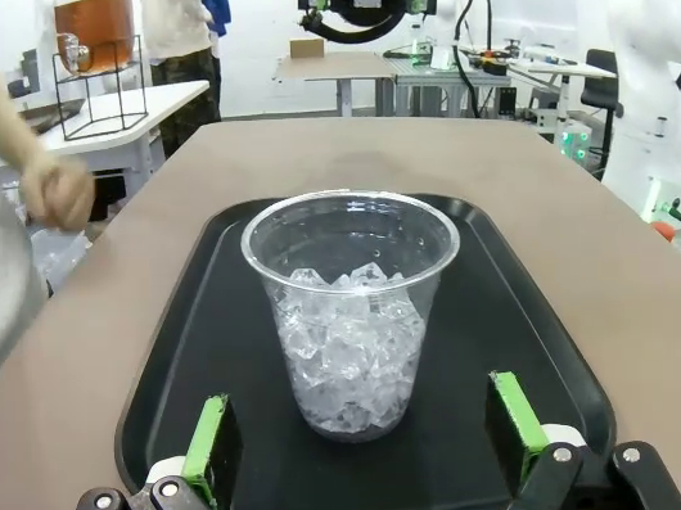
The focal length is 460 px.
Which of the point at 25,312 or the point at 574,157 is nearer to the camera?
the point at 25,312

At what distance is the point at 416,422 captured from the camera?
243mm

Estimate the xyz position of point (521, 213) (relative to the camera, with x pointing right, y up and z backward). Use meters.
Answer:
(0.192, 0.044, -0.466)

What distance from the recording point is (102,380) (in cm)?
27.0

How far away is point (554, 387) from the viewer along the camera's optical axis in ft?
0.849

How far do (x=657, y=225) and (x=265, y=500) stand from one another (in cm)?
54.2

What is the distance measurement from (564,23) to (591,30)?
7.508 ft

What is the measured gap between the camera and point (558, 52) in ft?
6.649

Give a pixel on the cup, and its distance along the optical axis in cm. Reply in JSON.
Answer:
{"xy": [350, 314], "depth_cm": 18.2}

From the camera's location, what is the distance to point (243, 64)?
3.906m

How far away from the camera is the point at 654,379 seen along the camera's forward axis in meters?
0.254

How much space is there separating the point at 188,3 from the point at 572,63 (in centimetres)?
215.9

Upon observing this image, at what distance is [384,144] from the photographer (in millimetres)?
675

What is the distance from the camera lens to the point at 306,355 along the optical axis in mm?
199

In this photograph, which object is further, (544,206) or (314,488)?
(544,206)

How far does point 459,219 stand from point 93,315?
1.140 ft

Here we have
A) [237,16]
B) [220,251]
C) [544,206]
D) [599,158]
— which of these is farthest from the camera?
[237,16]

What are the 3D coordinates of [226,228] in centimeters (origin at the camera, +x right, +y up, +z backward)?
(-11.1, 2.6, -44.1)
